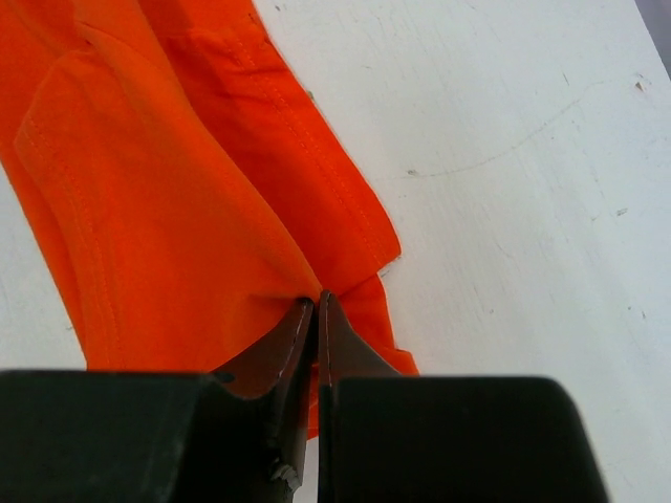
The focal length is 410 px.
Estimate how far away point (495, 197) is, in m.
0.242
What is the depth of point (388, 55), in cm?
24.1
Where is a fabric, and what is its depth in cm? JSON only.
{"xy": [194, 199], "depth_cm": 18.9}
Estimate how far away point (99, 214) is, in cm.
19.9
